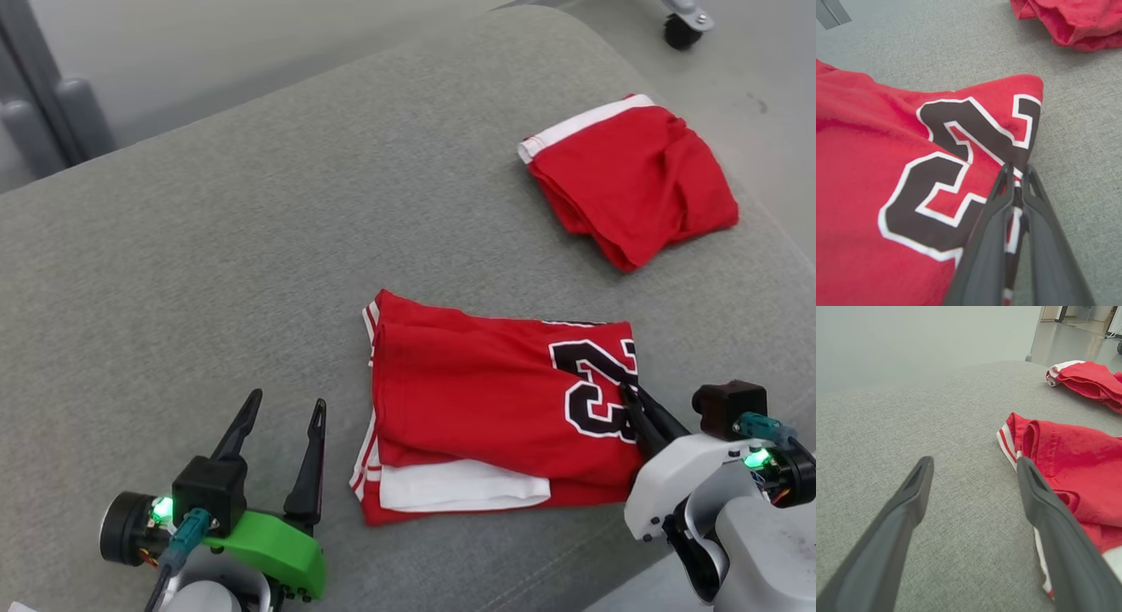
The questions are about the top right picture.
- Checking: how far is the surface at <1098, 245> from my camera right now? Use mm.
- It's roughly 89 mm from the lens.
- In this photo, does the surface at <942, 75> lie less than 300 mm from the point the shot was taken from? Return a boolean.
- True
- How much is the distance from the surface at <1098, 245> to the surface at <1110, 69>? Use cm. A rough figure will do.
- Roughly 13 cm in a straight line.
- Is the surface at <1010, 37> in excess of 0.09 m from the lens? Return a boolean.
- True
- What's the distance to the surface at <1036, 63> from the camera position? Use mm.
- Around 171 mm.
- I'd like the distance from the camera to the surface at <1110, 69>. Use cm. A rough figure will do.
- 14 cm or so.
